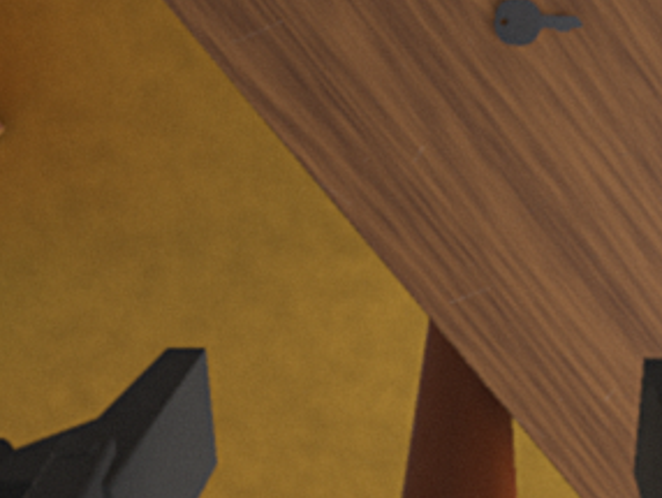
[request] Please estimate how far the key near (528, 22) lies from pixel (447, 320).
[reply] 182 mm
[request] Please estimate how far pixel (605, 473) lies from pixel (195, 1).
[reply] 375 mm
[request] Please estimate how far pixel (563, 383) lies from pixel (15, 383).
[reply] 1501 mm
[request] Relative to the camera, is pixel (447, 320) farther off than the key near (528, 22)?
[reply] Yes
[request] Who's closer to the camera, pixel (15, 383) or pixel (637, 304)?
[reply] Pixel (637, 304)
[request] From the camera, how far is pixel (605, 473)?
[reply] 476 mm
[request] Checking: how far is pixel (563, 383) from my camera right now?
[reply] 458 mm
